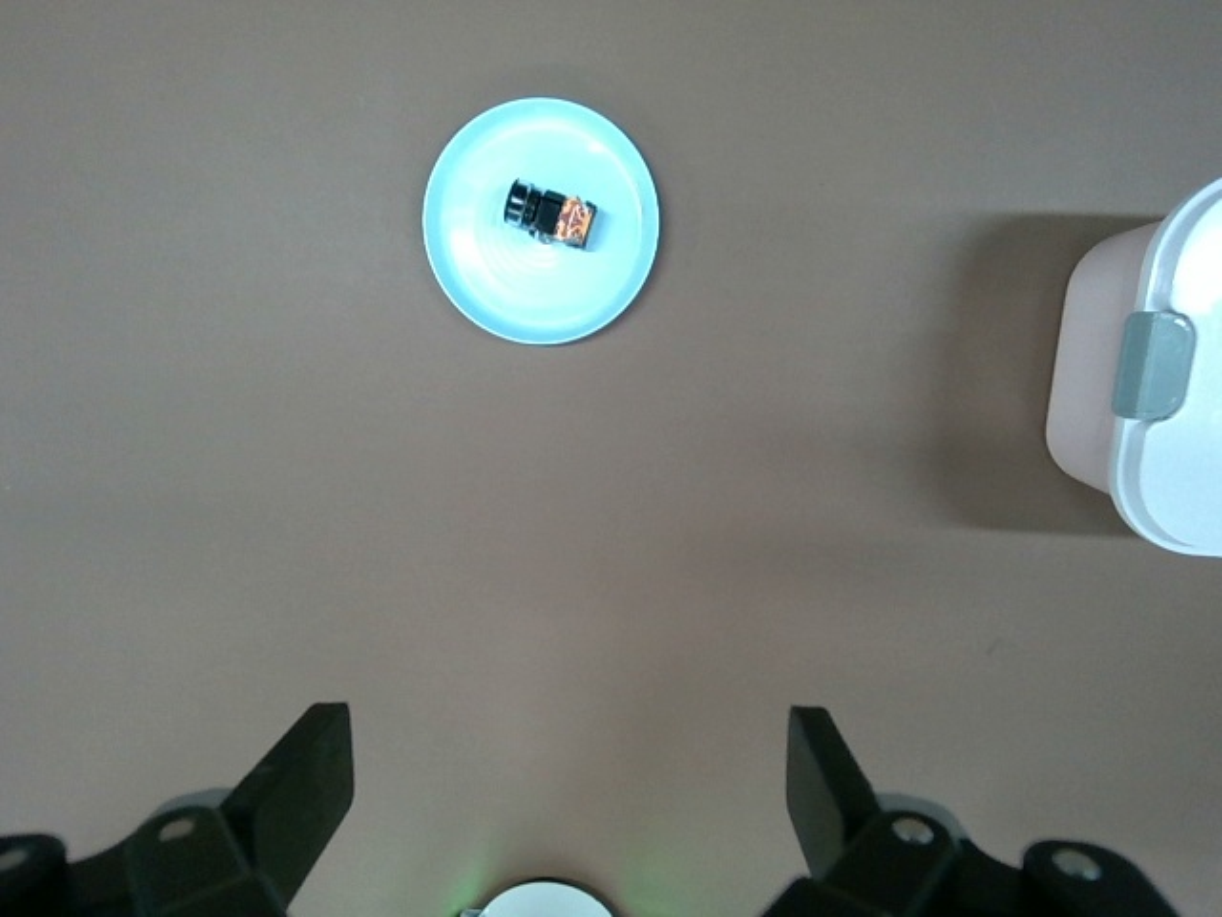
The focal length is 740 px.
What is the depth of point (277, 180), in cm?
59.3
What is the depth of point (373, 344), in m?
0.61
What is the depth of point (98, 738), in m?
0.69
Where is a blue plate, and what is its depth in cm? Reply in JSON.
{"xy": [527, 291], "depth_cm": 59.7}
